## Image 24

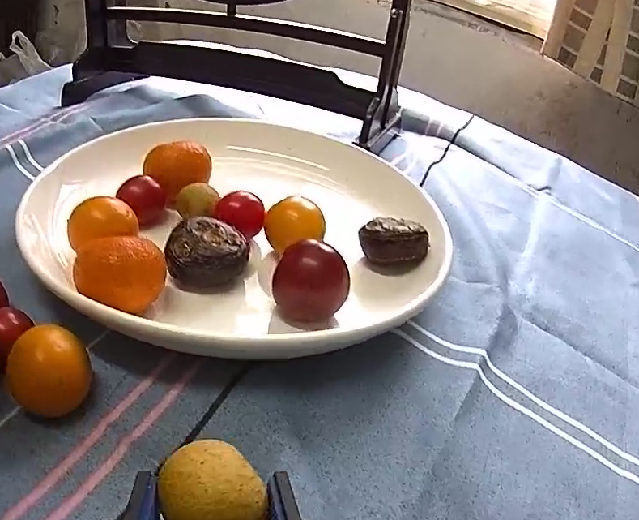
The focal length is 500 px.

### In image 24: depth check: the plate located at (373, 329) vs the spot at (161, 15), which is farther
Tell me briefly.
The spot at (161, 15) is further away.

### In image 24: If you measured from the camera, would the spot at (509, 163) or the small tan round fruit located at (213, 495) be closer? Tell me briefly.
It looks like the small tan round fruit located at (213, 495) is nearer.

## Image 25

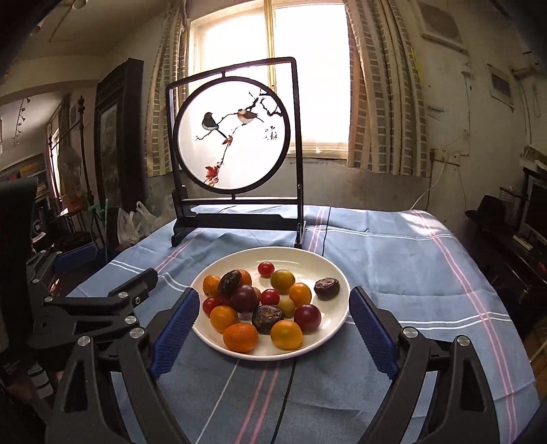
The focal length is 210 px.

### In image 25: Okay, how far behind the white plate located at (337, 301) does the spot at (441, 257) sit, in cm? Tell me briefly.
I'd say 7.2 cm.

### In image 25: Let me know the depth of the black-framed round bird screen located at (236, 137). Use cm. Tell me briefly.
Roughly 46.2 cm from the viewpoint.

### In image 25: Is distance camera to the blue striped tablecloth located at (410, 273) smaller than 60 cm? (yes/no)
Yes

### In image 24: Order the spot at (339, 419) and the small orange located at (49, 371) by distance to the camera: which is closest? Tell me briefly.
The closer one is the small orange located at (49, 371).

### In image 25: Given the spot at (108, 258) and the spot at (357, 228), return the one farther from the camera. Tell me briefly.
Probably the spot at (108, 258).

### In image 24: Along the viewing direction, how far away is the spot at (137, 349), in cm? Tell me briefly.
About 22.1 cm from the camera.

